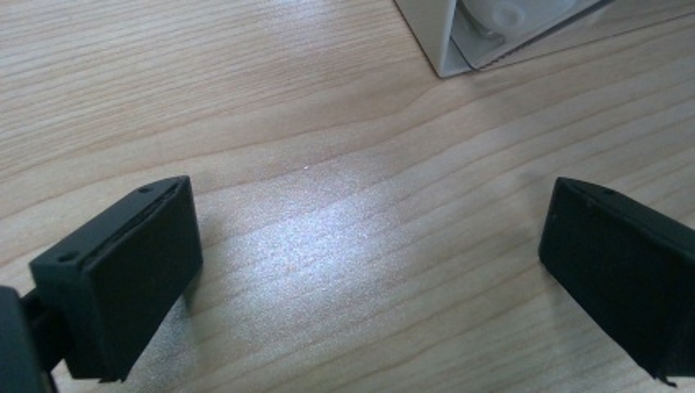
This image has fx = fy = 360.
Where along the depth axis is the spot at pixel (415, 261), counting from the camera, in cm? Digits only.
9.8
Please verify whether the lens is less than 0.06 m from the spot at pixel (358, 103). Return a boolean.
False
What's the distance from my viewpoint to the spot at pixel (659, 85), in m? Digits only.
0.124
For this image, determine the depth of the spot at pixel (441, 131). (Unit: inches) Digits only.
4.5
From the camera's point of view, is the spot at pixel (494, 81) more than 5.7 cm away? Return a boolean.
True
